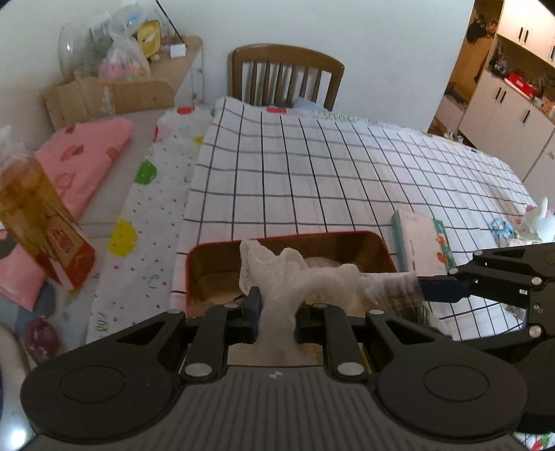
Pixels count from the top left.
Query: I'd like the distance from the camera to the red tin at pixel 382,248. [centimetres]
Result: 23.4 centimetres
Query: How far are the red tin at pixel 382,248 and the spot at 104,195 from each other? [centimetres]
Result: 36.0 centimetres
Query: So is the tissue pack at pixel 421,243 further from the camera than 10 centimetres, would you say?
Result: Yes
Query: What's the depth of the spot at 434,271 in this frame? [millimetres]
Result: 266 millimetres
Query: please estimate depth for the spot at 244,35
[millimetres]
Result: 831 millimetres
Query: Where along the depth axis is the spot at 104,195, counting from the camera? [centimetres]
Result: 31.1 centimetres
